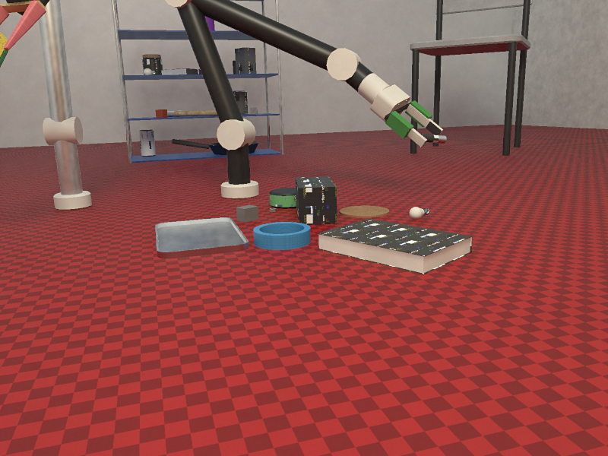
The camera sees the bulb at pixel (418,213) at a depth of 993 mm.
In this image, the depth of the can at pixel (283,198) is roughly 1139 mm.
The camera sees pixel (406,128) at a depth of 1140 mm.
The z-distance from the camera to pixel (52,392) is 429 mm.
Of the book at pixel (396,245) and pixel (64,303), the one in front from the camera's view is pixel (64,303).
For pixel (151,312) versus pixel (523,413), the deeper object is pixel (151,312).
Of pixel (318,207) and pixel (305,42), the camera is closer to pixel (318,207).
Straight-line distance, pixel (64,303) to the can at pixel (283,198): 591 mm.
